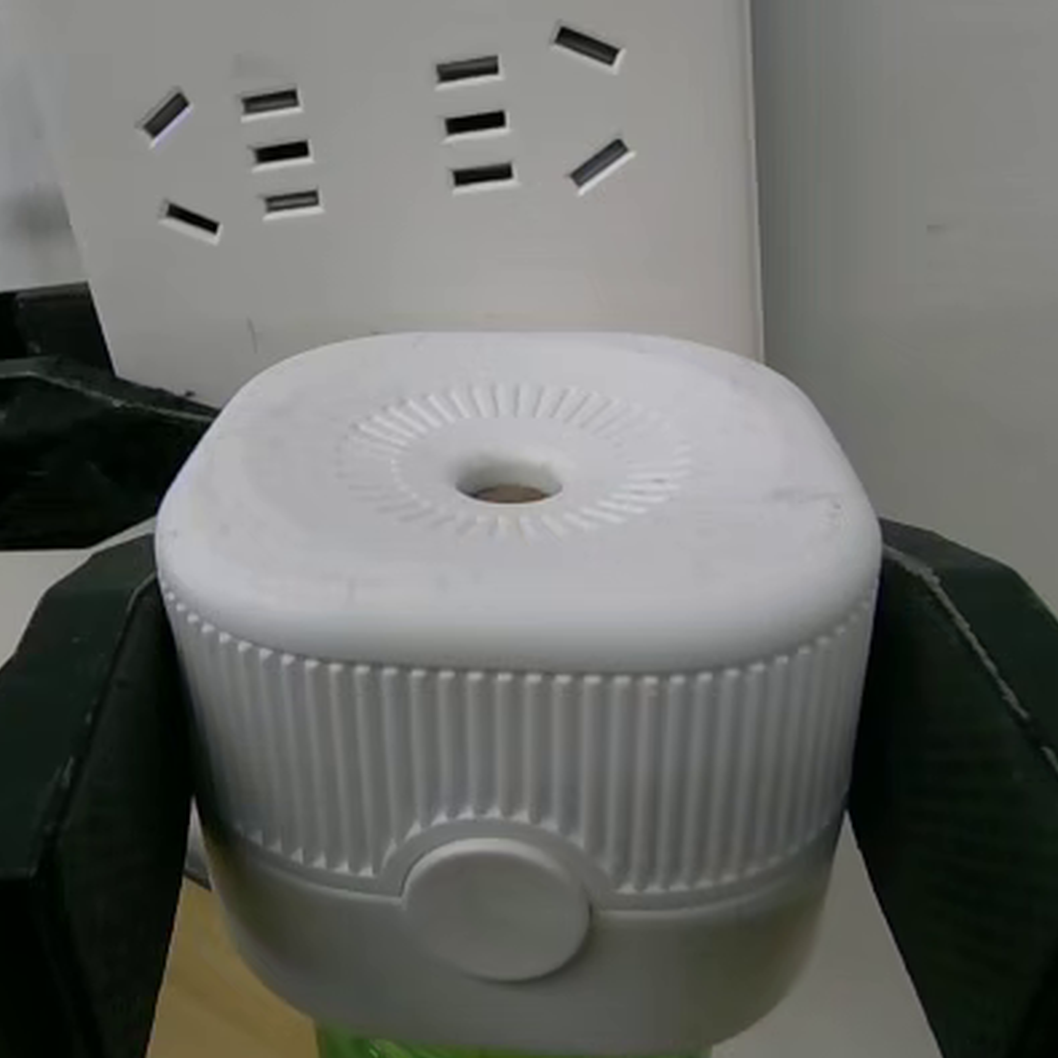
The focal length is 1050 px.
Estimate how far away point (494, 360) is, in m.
0.106
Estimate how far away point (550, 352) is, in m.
0.107
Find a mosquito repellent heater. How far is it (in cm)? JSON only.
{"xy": [512, 654], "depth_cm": 6.6}
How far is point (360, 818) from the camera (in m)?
0.073
